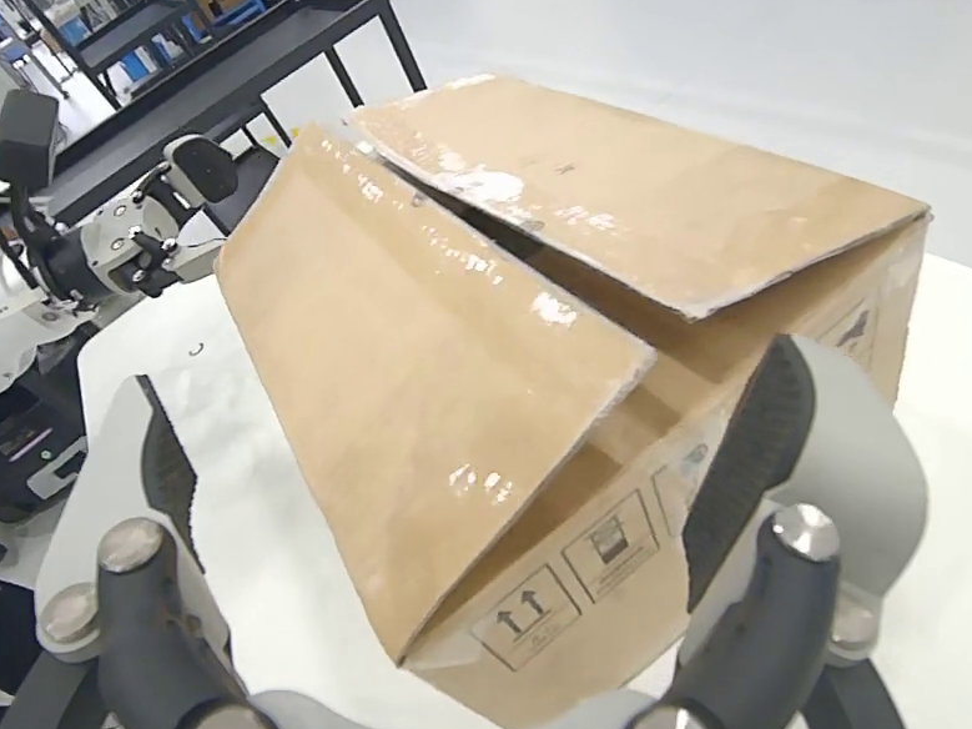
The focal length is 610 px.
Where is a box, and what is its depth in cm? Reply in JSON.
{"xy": [505, 308], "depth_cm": 21.4}
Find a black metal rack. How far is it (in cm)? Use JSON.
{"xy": [212, 94], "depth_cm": 88.8}
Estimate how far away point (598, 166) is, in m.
0.277
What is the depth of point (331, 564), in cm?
40.4
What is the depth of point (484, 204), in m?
0.267
